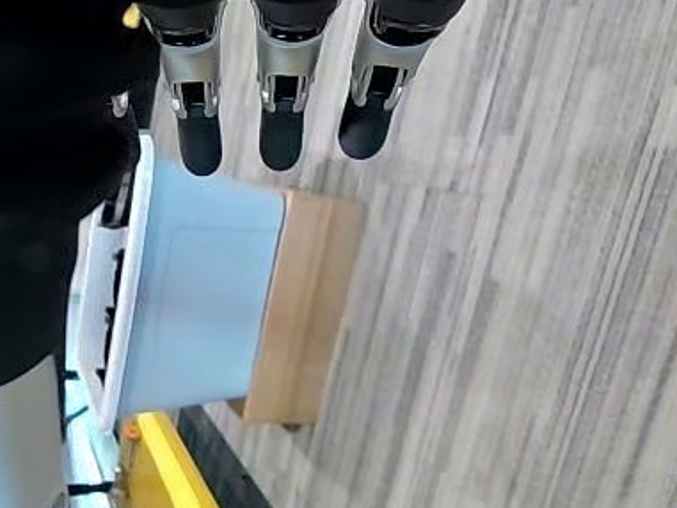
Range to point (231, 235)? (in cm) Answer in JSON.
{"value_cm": 89.8}
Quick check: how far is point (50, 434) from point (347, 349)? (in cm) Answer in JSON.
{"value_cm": 95.7}
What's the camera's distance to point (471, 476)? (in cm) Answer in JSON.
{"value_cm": 79.7}
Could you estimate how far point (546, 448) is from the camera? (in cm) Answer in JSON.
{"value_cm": 71.7}
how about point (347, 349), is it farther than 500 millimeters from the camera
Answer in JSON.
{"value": true}
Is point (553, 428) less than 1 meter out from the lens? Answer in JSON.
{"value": true}
